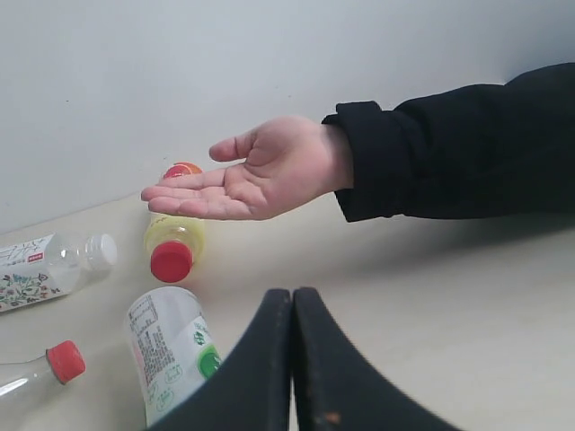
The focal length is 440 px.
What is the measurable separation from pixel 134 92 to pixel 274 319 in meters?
0.60

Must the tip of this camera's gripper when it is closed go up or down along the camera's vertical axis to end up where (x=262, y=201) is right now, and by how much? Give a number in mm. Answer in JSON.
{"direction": "up", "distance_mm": 32}

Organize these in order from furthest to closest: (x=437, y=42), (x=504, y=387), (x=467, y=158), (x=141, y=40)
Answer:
1. (x=437, y=42)
2. (x=141, y=40)
3. (x=467, y=158)
4. (x=504, y=387)

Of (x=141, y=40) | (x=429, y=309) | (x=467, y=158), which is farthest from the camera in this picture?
(x=141, y=40)

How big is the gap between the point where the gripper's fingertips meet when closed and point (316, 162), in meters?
0.21

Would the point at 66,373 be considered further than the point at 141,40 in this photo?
No

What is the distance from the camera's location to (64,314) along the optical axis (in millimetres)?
477

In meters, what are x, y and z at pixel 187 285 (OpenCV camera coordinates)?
(-0.103, 0.091, 0.464)

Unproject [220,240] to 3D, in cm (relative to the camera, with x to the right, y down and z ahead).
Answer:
(-7.7, 4.9, 52.3)

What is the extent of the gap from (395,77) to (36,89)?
0.51m

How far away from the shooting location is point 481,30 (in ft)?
2.16

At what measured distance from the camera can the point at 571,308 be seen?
0.33 meters

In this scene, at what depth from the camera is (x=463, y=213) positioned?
349mm

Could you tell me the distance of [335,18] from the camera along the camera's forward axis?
61.7 cm

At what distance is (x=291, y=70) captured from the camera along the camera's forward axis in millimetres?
646

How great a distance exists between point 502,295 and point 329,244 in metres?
0.17

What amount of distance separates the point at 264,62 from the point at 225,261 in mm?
306

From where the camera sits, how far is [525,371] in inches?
11.70

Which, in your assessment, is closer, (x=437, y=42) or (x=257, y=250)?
(x=257, y=250)

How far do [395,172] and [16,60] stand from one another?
53.3 centimetres

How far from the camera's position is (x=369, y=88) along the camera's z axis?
2.225ft

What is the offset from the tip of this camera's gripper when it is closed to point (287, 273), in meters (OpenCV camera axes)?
(0.000, 0.041, 0.320)

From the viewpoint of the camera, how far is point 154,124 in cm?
65.7

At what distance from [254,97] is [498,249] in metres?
0.40

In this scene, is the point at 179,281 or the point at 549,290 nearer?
the point at 549,290

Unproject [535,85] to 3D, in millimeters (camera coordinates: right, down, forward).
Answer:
(186, -85, 335)

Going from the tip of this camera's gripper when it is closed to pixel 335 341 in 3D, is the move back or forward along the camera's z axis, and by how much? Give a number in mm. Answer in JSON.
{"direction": "back", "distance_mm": 32}
